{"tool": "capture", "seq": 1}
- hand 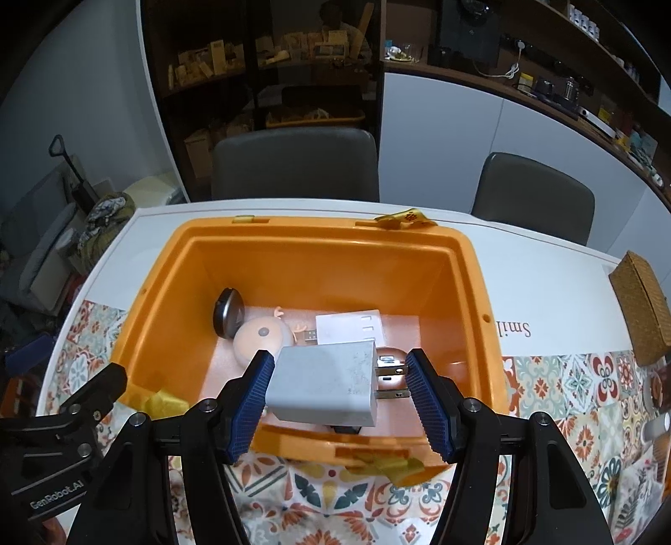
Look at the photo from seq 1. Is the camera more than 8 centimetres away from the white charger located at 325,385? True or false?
true
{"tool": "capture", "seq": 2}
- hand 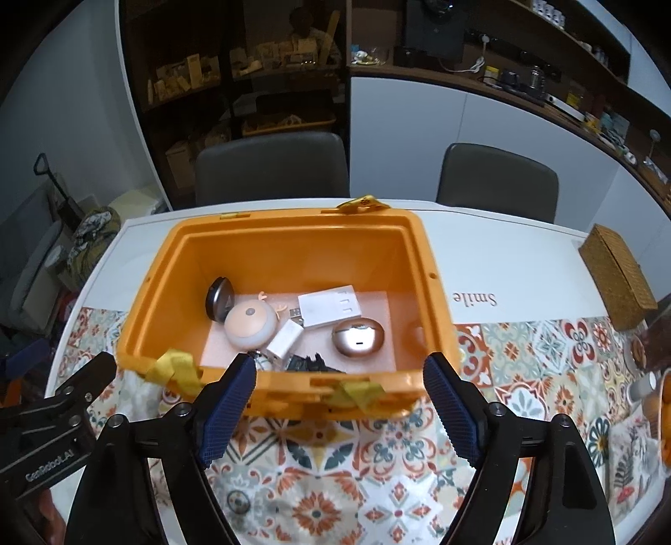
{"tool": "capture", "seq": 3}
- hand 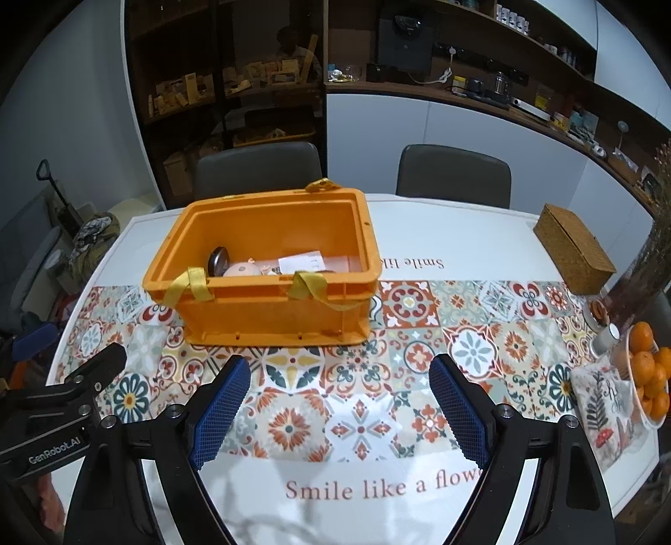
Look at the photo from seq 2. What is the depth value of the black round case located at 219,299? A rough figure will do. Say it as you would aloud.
thirty-one centimetres
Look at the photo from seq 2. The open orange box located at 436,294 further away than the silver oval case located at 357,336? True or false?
false
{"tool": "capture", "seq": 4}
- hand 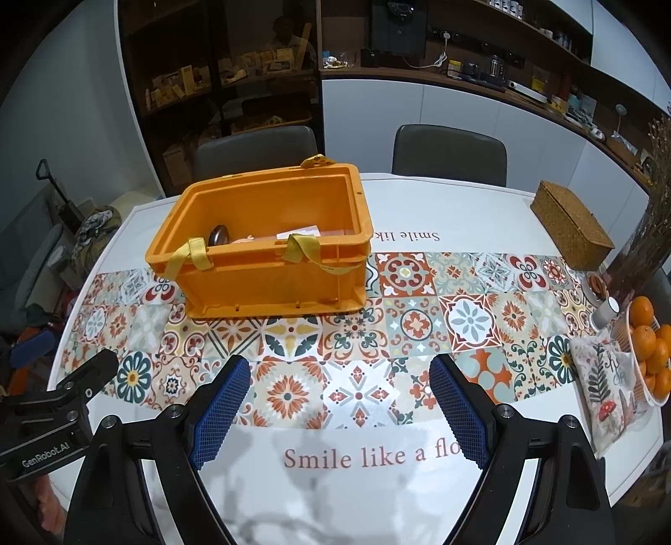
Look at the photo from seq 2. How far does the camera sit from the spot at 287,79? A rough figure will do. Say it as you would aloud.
one hundred five centimetres
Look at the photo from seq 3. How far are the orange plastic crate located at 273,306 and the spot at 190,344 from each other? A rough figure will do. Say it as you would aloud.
nineteen centimetres
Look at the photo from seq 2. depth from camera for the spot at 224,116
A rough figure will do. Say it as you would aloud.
one hundred twelve centimetres
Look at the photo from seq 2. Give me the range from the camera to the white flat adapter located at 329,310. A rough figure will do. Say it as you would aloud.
thirty-three centimetres
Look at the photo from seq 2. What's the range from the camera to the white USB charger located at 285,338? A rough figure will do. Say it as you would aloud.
twenty-nine centimetres
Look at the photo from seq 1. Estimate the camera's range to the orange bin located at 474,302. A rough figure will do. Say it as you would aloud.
eighteen centimetres
